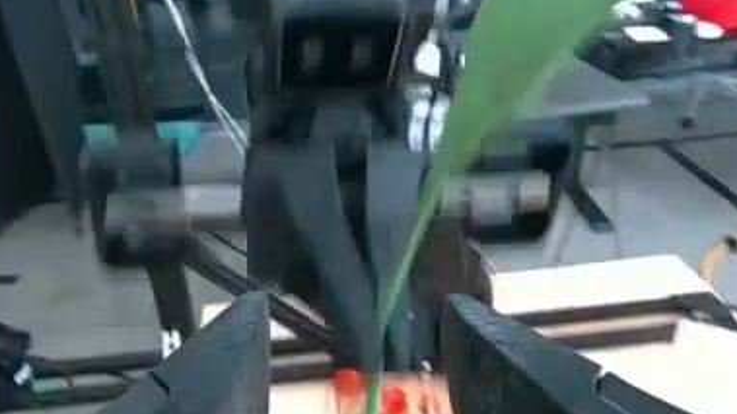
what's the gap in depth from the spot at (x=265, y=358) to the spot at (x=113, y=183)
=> approx. 131 millimetres
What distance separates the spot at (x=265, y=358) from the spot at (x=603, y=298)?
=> approx. 942 millimetres
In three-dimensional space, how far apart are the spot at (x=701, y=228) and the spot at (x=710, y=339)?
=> approx. 2144 millimetres
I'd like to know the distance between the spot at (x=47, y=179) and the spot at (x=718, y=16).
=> approx. 2878 millimetres
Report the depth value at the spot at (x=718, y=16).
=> approx. 2286 millimetres
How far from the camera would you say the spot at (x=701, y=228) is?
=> approx. 2602 millimetres
